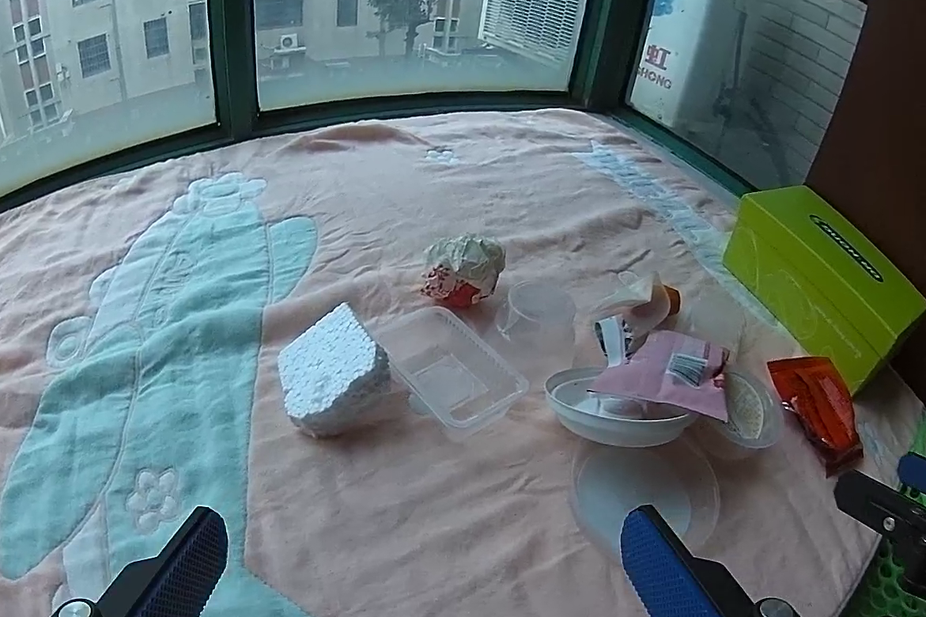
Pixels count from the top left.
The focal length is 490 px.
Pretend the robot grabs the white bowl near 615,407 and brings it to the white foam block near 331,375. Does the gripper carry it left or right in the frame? left
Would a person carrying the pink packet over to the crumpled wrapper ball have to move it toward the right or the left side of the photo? left
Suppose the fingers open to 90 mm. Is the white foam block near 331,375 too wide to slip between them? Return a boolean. false
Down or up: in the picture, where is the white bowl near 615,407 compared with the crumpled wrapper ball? down
